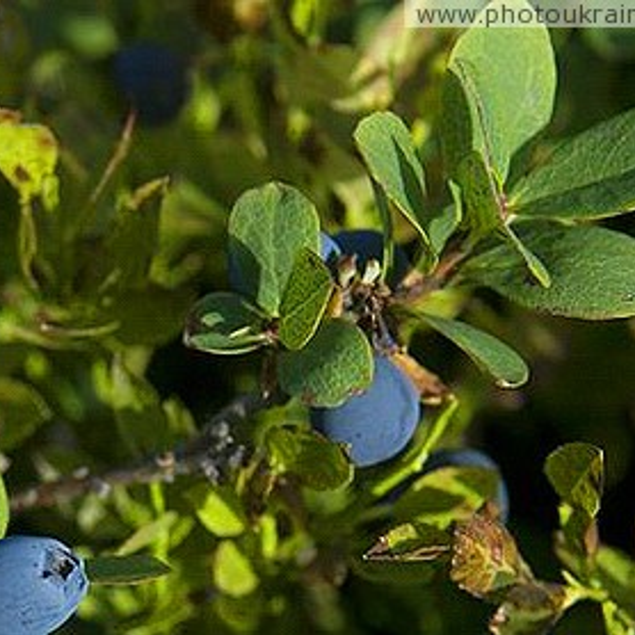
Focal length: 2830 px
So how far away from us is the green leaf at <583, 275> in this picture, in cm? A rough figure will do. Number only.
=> 20
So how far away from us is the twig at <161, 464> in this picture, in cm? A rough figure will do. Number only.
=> 23
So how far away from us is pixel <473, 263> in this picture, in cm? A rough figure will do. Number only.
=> 21
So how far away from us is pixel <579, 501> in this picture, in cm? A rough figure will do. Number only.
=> 21
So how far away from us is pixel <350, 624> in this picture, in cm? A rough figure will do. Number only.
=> 28
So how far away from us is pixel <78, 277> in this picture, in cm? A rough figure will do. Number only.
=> 24
